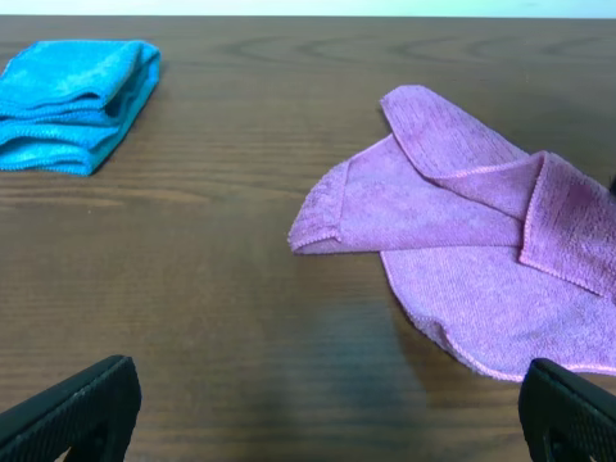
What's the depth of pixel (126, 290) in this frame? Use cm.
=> 26.2
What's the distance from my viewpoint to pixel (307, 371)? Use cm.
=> 22.8
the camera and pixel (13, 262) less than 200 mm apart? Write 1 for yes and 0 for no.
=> 0
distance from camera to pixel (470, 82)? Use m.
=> 0.442
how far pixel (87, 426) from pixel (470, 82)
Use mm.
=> 466
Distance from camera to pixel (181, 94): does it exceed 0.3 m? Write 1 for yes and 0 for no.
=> 1
